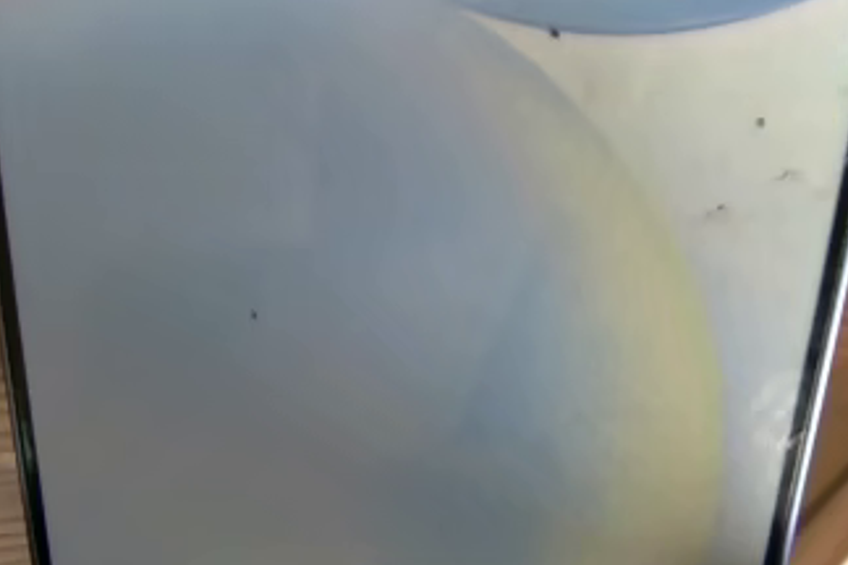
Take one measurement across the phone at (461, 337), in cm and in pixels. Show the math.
Real span ~ 7.2 cm
Edges: (3, 337), (830, 337)
Span in pixels = 830 - 3 = 827 px
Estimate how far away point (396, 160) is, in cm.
6.7
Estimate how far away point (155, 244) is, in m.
0.07
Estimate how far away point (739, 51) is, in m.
0.07
